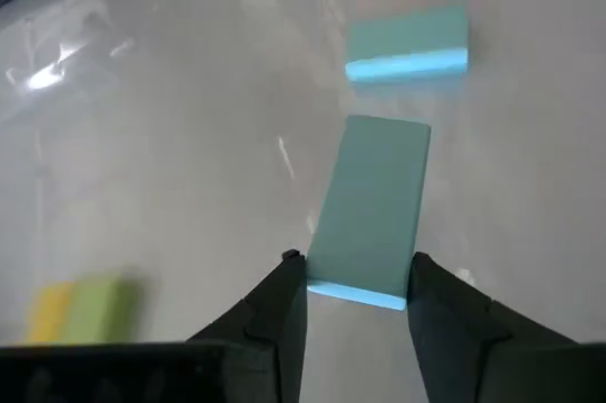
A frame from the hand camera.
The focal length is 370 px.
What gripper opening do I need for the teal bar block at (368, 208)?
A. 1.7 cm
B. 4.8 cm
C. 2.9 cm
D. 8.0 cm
C
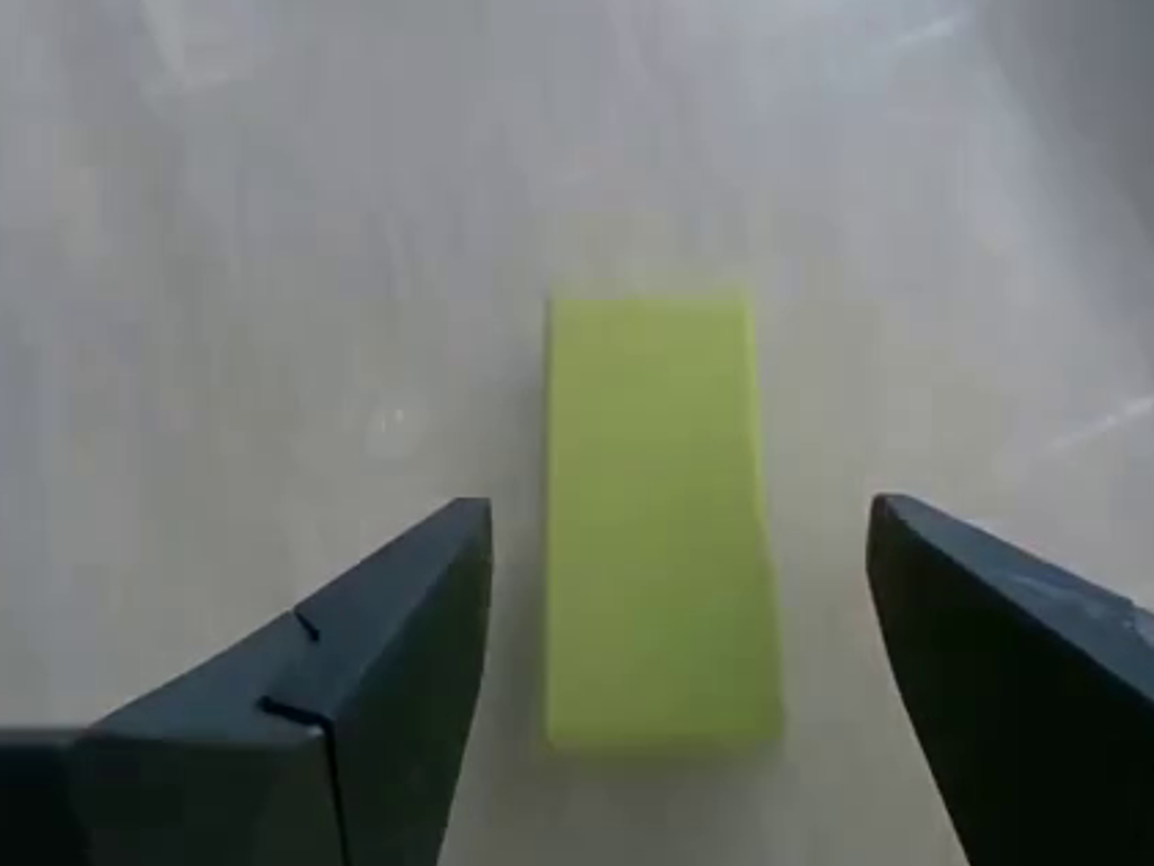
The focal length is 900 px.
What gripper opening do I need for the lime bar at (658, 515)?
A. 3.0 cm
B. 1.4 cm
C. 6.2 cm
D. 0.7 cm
A
